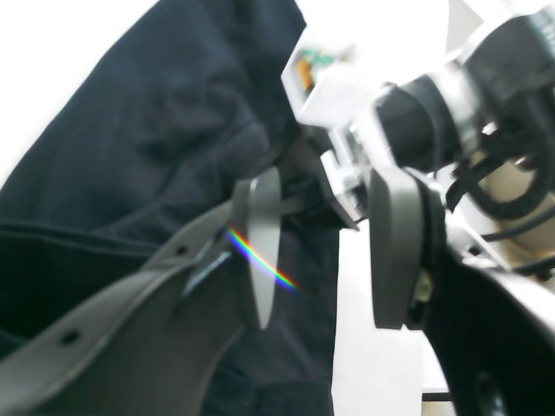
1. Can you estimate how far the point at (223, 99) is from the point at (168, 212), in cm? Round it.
Approximately 10 centimeters.
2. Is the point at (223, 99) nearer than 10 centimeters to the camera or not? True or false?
false
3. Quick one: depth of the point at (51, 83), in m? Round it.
Estimated at 0.23 meters.
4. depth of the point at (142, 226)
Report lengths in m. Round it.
Somewhere near 0.23 meters.
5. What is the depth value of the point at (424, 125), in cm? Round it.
21 centimeters from the camera.
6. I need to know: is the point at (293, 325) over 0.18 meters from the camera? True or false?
true
